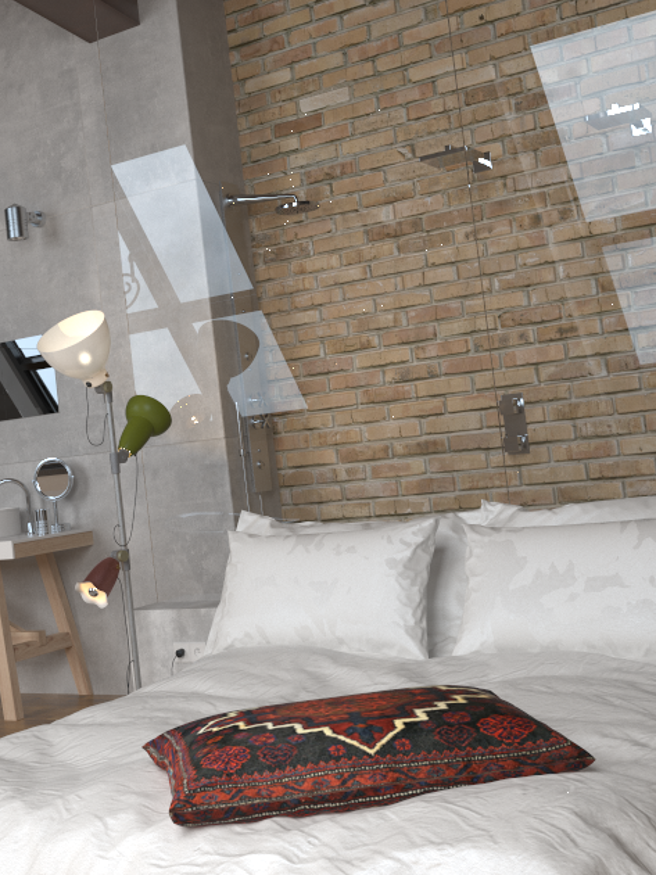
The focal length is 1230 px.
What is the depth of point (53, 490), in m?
5.60
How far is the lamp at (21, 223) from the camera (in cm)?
575.2
